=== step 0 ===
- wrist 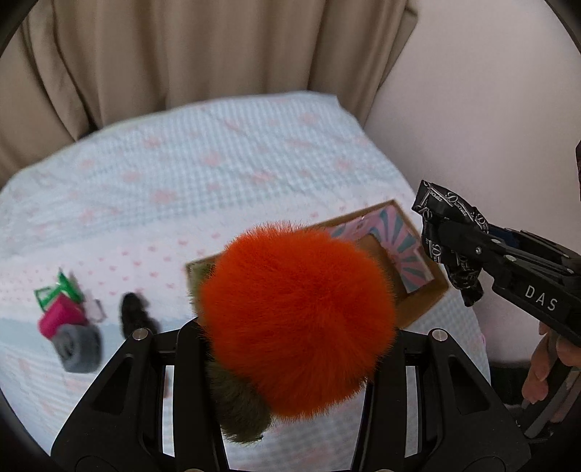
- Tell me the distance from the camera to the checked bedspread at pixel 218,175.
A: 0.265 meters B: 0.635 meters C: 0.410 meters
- C
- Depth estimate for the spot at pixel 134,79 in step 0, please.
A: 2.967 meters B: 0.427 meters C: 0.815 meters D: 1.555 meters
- B
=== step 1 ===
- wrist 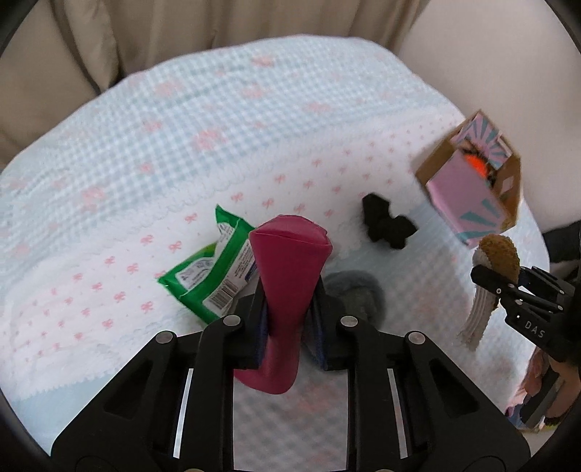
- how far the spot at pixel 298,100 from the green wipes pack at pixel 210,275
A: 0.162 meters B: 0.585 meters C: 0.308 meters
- C
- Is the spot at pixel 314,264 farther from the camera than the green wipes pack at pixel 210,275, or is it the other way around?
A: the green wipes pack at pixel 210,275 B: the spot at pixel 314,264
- A
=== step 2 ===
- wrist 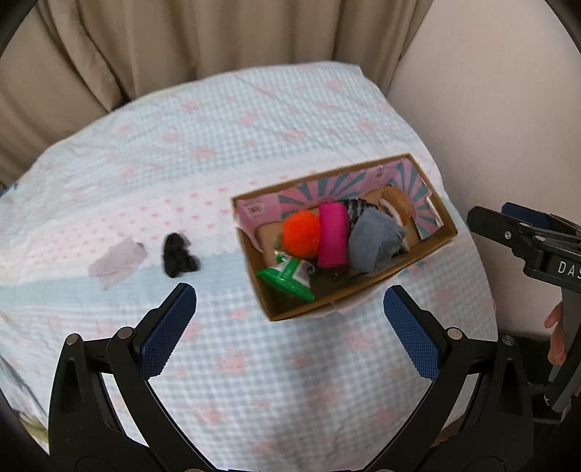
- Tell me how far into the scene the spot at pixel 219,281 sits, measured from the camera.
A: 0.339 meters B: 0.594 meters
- A
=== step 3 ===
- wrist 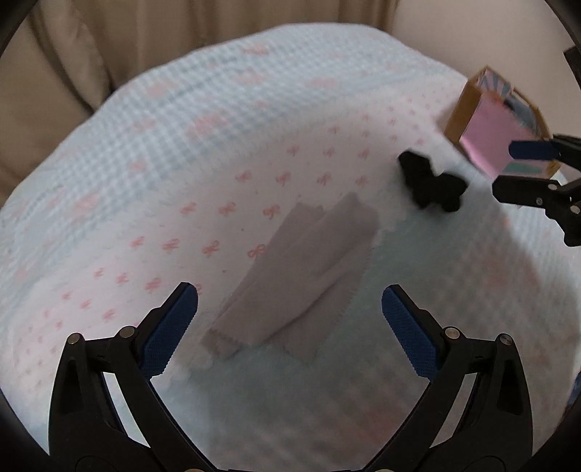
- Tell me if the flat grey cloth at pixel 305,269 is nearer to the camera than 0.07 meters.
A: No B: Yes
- A
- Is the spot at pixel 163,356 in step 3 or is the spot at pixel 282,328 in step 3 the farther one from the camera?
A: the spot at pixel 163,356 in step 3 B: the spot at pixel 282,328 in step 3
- B
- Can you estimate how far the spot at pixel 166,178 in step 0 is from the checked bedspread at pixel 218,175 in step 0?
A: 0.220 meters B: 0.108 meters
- B
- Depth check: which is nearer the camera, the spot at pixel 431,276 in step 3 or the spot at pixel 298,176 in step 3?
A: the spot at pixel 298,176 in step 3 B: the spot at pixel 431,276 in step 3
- B
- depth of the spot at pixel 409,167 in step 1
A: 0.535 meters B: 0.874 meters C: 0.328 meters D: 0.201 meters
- C
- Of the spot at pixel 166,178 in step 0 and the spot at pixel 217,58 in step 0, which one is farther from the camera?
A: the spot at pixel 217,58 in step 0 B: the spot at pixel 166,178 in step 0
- A
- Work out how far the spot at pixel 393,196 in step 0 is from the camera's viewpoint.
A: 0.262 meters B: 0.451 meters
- B
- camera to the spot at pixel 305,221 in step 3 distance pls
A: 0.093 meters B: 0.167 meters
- B
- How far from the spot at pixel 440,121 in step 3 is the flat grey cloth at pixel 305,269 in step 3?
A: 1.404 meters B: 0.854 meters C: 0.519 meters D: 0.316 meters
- D
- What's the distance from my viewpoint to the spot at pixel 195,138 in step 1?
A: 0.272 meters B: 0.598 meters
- A
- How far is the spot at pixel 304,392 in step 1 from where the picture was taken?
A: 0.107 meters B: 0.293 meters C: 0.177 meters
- C
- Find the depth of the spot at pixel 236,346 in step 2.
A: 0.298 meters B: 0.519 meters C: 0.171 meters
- A
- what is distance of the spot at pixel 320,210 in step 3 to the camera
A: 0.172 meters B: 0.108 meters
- A
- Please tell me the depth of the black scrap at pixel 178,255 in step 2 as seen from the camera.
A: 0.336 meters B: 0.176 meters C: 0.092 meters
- A
